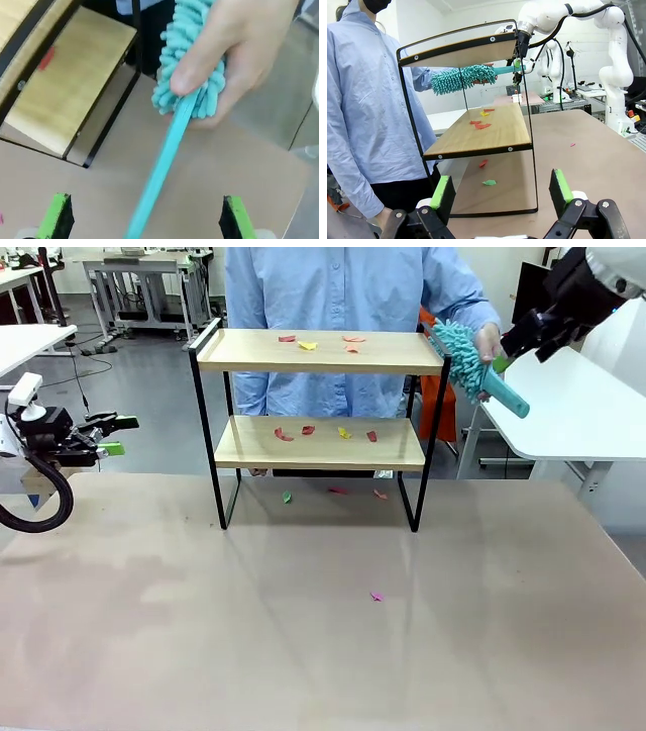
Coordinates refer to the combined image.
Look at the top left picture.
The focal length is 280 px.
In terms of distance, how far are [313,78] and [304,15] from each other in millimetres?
456

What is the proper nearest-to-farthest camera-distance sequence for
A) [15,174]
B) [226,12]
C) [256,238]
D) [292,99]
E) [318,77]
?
[256,238], [226,12], [15,174], [318,77], [292,99]

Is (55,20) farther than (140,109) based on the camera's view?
No

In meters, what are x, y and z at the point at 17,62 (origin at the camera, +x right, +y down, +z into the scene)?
(-0.091, -0.037, 0.162)

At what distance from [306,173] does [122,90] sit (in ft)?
1.327

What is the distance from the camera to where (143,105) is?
1.694 feet

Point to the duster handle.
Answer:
(152,183)

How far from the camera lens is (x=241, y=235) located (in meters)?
0.105

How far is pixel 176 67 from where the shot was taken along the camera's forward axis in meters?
0.177

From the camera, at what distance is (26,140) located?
487 mm

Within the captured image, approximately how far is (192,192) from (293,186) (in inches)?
8.11

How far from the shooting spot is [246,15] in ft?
0.563

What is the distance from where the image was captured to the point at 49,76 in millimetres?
350

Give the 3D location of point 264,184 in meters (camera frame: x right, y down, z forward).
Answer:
(0.201, 0.123, 0.500)

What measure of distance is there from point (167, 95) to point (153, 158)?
305 millimetres

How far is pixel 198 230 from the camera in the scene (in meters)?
0.473

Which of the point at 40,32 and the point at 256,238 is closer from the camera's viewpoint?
the point at 256,238

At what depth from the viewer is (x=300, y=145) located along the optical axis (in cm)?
139.5
